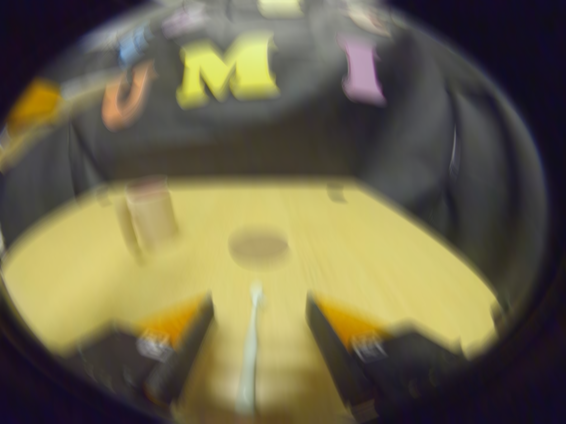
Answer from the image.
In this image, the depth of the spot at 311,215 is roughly 407 mm.
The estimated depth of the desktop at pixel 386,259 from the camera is 259 mm.
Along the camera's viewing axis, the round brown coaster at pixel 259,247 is 280 mm out.
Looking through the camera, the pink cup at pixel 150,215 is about 225 mm away.
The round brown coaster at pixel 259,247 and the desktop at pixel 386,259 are 201 mm apart.
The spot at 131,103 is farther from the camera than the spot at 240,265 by 227 mm.
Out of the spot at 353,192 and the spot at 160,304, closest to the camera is the spot at 160,304.
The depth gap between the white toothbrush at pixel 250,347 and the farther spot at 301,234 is 207 mm.
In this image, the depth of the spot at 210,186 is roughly 590 mm.
